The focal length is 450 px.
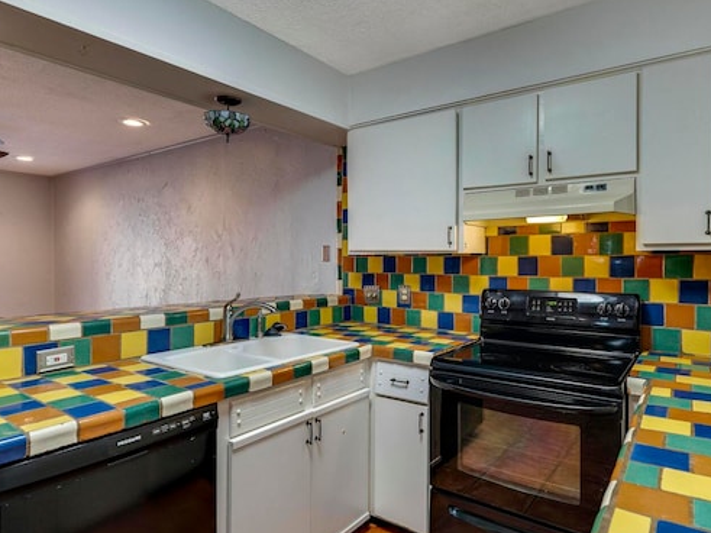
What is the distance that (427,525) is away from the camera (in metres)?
1.91

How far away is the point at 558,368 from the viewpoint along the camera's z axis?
1.63 m

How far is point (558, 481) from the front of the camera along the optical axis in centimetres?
150

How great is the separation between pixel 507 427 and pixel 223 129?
170cm

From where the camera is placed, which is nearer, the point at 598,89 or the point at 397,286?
the point at 598,89

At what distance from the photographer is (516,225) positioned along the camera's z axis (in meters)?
2.16

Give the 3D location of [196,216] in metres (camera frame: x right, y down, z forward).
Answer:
(-1.35, -0.43, 3.90)

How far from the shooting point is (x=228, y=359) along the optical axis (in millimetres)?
2030

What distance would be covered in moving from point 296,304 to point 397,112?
3.75 ft

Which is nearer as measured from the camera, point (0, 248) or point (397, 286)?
point (397, 286)

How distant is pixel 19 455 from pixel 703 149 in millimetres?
2191

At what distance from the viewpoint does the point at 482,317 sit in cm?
221

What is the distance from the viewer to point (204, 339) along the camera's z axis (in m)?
2.04

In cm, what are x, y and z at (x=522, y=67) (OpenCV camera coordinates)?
(73, -87, 193)

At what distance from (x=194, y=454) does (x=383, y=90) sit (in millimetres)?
1896

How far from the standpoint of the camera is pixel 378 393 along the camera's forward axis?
6.79ft

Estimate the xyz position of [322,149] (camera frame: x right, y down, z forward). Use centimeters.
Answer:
(-21, -76, 294)

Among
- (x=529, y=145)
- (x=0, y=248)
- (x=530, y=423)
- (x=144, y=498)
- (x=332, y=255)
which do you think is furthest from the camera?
(x=0, y=248)

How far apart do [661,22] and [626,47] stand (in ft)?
0.42

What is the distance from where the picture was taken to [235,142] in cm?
355

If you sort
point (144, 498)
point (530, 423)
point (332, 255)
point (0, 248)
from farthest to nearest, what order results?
point (0, 248) → point (332, 255) → point (530, 423) → point (144, 498)

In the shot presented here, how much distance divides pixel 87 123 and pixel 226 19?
2.10m

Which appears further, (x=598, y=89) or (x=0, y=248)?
(x=0, y=248)
